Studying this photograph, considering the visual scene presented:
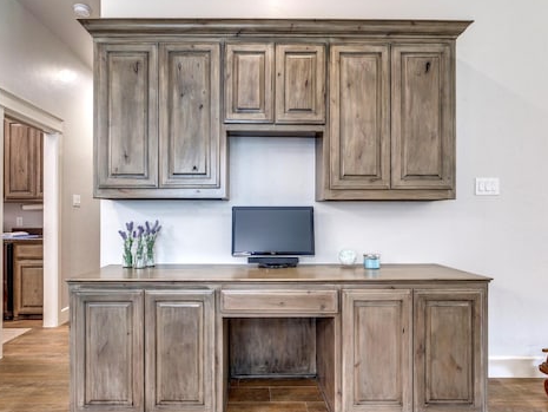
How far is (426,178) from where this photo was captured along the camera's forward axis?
2.48m

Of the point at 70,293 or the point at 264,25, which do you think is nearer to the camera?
the point at 70,293

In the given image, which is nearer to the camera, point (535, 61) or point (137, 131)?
point (137, 131)

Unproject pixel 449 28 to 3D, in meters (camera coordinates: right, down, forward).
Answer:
(1.08, -1.09, 2.48)

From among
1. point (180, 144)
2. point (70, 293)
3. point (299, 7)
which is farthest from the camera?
point (299, 7)

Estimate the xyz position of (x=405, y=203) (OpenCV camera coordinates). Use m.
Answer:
(0.94, -0.01, 2.81)

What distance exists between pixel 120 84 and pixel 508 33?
2.74 metres

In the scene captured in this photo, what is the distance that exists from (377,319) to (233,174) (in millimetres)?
1344

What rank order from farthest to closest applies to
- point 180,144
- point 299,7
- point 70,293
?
1. point 299,7
2. point 180,144
3. point 70,293

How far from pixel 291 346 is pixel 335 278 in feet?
2.75

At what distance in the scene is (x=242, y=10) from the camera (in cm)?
276

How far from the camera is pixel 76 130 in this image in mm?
4211

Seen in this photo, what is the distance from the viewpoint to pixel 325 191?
2.45m

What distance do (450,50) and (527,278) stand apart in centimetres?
170

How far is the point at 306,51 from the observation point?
2430 mm

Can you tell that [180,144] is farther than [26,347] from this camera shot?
No

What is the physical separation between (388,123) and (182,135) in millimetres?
1292

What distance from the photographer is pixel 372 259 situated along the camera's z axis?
2499 mm

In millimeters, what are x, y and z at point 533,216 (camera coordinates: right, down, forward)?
(1861, 81, 2873)

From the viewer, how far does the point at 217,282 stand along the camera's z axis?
205 centimetres

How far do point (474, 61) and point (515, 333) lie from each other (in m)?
1.98

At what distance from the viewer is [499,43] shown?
2.90 meters

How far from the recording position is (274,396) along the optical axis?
241 cm
